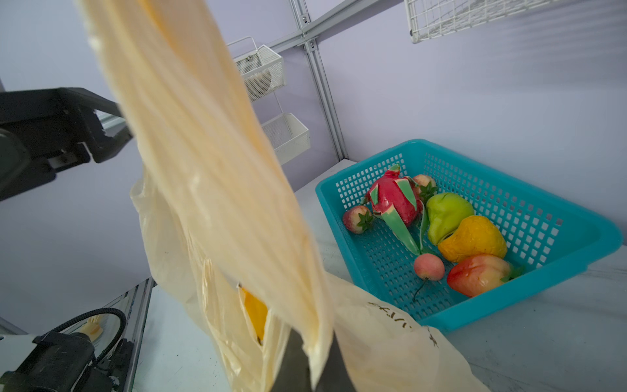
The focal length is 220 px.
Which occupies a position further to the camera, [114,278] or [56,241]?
[114,278]

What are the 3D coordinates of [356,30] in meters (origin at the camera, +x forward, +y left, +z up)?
(0.520, -0.110, 0.353)

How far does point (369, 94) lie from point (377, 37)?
129mm

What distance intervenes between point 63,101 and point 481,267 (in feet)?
1.598

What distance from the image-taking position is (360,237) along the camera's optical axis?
46.6cm

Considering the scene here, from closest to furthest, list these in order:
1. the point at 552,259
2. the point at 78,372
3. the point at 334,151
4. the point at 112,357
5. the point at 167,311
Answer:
1. the point at 552,259
2. the point at 78,372
3. the point at 112,357
4. the point at 167,311
5. the point at 334,151

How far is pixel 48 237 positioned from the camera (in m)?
0.539

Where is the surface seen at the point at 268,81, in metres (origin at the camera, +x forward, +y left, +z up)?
(0.530, 0.099, 0.244)

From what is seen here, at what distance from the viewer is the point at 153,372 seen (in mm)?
402

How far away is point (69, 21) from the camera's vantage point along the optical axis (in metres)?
0.446

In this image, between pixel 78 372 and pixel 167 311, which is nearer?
pixel 78 372

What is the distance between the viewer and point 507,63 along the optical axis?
319mm

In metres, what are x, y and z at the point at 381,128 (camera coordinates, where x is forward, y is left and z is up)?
(0.605, -0.199, 0.158)

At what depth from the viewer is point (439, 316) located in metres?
0.212

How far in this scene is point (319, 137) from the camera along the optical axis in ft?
2.576

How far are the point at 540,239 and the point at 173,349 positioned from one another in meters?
0.623

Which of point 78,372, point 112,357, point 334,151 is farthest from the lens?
point 334,151

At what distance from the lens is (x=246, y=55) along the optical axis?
59.3 centimetres

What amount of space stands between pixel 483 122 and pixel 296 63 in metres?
0.521

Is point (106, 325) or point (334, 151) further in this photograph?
point (334, 151)

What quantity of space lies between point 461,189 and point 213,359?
51.7cm

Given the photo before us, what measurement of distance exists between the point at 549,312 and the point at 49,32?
93.6 centimetres

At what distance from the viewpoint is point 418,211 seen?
41.2 centimetres
